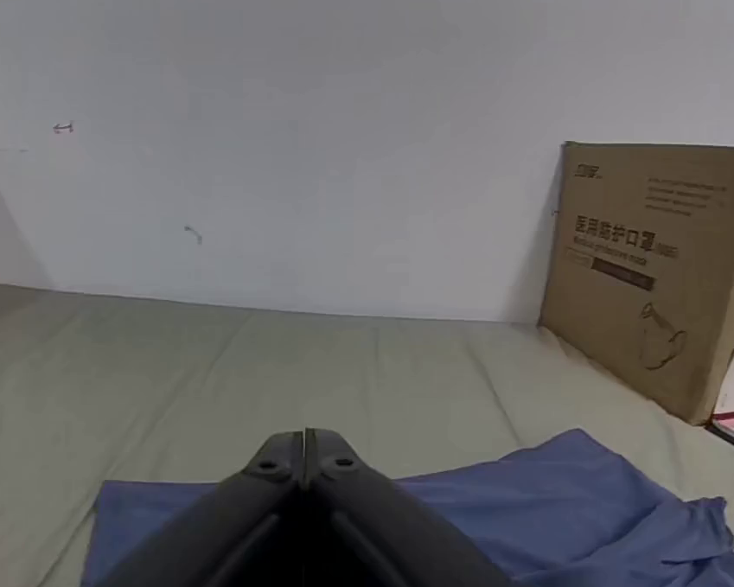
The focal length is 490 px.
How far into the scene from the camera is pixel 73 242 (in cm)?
100.4

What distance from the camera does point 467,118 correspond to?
114.5 centimetres

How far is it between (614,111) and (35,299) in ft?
5.140

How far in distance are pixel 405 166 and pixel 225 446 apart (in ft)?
2.613

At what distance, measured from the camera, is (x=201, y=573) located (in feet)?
0.210

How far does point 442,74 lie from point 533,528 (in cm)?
99.0

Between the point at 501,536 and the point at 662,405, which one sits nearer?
the point at 501,536

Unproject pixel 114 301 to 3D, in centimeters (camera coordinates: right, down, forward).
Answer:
(-56.6, 2.8, 101.2)

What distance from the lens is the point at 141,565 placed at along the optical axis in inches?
2.48

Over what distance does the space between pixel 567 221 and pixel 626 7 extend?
67.8 centimetres

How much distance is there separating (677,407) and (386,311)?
706 mm

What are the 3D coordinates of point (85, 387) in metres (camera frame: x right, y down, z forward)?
(-0.401, 0.148, 0.628)

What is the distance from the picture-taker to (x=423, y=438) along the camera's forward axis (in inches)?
26.12

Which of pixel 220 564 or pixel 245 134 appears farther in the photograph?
pixel 245 134

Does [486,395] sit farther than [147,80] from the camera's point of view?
No

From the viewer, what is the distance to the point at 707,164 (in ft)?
2.512

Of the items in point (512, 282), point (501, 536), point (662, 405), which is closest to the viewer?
point (501, 536)

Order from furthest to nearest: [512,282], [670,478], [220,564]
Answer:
[512,282], [670,478], [220,564]

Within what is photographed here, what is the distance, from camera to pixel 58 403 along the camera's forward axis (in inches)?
22.53

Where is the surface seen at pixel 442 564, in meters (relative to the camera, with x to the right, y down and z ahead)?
(0.012, 0.041, 0.068)

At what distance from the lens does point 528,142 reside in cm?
120.0

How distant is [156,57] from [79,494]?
0.919 meters

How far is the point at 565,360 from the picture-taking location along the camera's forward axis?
1.046 metres
